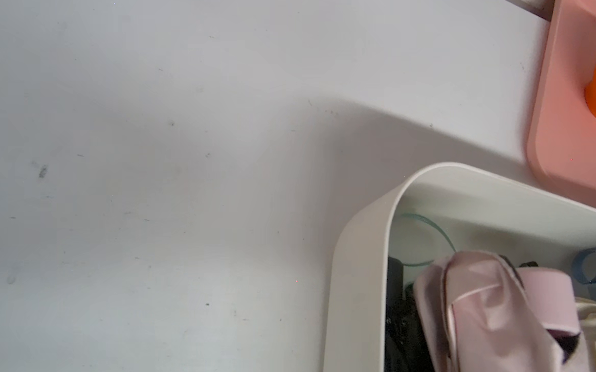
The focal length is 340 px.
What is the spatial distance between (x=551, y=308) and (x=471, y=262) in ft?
0.124

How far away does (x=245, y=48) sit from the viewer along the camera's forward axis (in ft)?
0.822

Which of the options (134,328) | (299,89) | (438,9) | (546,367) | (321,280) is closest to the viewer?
(546,367)

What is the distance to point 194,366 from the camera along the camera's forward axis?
184 millimetres

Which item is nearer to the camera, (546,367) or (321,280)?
(546,367)

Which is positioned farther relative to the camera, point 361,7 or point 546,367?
point 361,7

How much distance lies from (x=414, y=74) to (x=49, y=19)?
267 millimetres

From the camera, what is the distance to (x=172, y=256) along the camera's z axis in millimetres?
196

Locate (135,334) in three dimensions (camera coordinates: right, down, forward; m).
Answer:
(-0.086, 0.074, 0.179)

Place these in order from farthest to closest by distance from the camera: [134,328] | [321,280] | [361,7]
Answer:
[361,7] > [321,280] > [134,328]

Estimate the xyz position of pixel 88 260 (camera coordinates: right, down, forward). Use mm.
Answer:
(-111, 37, 181)

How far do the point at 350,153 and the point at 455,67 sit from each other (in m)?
0.148

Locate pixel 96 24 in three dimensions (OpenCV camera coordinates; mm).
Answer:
(-125, -94, 218)

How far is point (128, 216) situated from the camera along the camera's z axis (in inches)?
7.61

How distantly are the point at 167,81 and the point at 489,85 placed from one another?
291 millimetres

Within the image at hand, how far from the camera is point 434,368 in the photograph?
14.9 cm

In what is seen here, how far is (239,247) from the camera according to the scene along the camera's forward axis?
0.210 meters

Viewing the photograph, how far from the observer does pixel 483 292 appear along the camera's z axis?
0.137m

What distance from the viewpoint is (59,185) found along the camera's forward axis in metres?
0.186

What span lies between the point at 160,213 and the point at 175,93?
7.4 centimetres

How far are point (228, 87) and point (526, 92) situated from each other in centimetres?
30.1

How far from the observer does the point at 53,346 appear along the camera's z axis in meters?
0.166

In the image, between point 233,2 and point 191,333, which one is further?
point 233,2
